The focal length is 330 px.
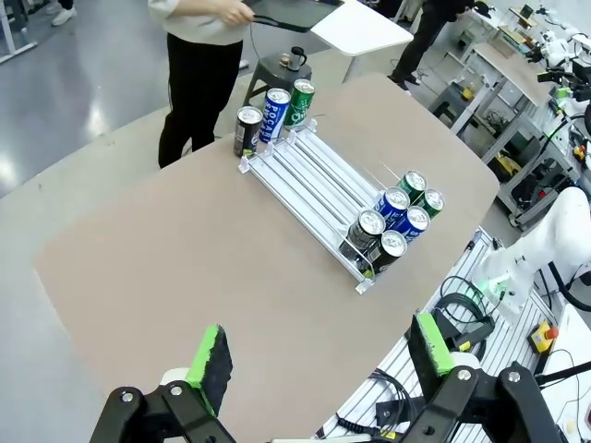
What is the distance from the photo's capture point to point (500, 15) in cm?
278.4

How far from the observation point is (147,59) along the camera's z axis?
2142 millimetres

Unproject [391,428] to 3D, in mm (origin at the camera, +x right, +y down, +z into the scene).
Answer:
(219, 464, 644)

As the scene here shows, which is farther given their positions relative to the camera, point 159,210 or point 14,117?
point 14,117

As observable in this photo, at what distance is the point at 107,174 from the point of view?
161.1 cm

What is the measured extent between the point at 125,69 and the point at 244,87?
0.911 m

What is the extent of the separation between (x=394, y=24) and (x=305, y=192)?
1.251 meters

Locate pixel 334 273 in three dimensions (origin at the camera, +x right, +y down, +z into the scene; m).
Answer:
(0.079, 0.097, 0.664)

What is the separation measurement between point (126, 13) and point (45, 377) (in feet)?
9.965

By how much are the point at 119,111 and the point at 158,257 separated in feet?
5.610

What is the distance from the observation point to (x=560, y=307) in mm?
1910

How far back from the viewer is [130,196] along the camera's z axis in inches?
24.86

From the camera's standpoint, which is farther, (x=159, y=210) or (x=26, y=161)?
(x=26, y=161)

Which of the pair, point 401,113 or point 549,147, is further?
point 549,147

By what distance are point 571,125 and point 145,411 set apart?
2.893m

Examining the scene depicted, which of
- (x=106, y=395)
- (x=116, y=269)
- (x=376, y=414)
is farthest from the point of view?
(x=376, y=414)

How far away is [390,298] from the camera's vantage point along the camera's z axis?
2.192ft

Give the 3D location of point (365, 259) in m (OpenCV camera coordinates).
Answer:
(0.134, 0.066, 0.627)

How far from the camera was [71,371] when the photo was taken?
1121 millimetres

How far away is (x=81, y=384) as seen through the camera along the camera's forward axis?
1.108 m

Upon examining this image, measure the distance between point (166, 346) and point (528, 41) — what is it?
12.444 feet

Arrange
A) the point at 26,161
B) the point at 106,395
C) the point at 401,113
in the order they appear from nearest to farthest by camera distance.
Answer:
the point at 106,395 < the point at 401,113 < the point at 26,161

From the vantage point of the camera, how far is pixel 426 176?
0.879 meters
